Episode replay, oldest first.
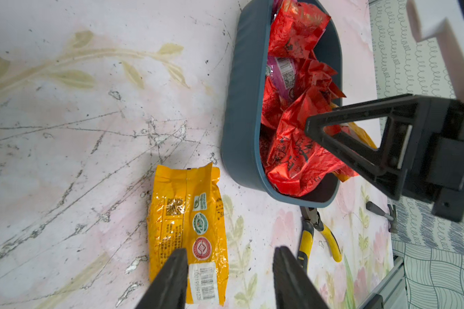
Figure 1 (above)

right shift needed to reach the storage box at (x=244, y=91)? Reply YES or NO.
YES.

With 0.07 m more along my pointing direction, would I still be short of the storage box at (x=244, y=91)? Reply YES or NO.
YES.

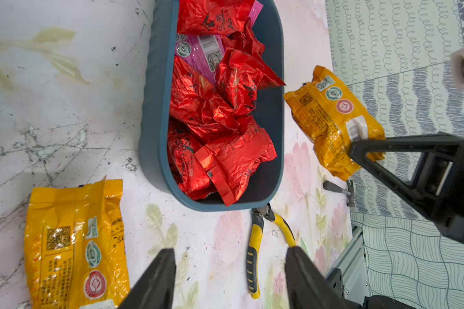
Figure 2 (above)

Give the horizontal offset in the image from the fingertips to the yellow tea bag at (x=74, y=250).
0.101 m to the left.

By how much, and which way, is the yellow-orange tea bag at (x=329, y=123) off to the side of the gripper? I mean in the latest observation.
0.102 m to the right.

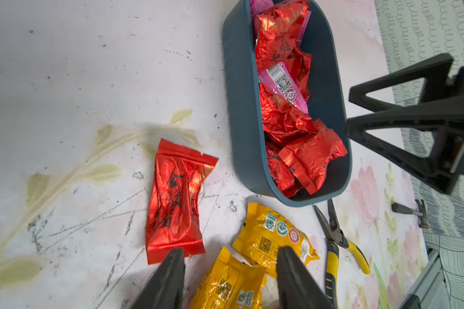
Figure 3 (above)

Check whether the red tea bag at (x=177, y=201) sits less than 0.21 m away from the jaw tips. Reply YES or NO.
YES.

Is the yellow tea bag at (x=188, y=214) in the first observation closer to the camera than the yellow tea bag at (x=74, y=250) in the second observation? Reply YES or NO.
NO.

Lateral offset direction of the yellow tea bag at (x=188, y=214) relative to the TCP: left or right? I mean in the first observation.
Left.

